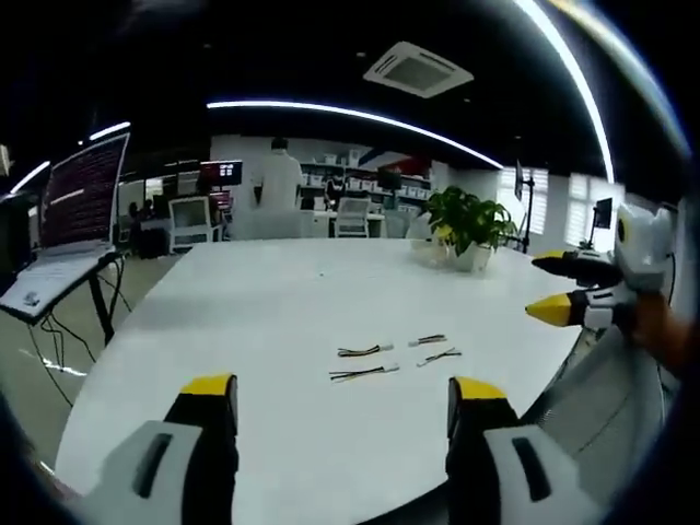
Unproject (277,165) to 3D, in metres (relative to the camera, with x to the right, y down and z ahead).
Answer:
(-0.774, -1.190, 2.297)

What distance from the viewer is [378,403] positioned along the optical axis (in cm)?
25.1

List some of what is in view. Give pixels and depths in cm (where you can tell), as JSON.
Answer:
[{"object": "laptop", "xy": [77, 208]}, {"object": "white desk", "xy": [273, 295], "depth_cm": 52.6}, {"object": "potted plant", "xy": [470, 228], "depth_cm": 75.4}]

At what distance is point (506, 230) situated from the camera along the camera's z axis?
710 mm

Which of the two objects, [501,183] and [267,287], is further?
[501,183]

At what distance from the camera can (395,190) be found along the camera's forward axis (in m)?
4.36

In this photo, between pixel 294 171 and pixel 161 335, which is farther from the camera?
pixel 294 171

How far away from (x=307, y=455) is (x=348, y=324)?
274 millimetres

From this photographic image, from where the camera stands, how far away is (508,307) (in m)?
0.53

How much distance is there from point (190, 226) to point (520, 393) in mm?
2600

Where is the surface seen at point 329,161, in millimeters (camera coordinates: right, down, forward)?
(-418, -2726, 5192)

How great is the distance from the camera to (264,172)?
228.3cm

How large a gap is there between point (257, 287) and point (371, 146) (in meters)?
5.88

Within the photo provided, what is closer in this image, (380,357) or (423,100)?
(380,357)

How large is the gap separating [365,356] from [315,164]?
5.55 metres

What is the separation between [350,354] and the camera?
0.34 metres

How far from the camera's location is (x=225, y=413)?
67mm

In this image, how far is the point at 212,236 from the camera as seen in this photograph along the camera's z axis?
2.07m
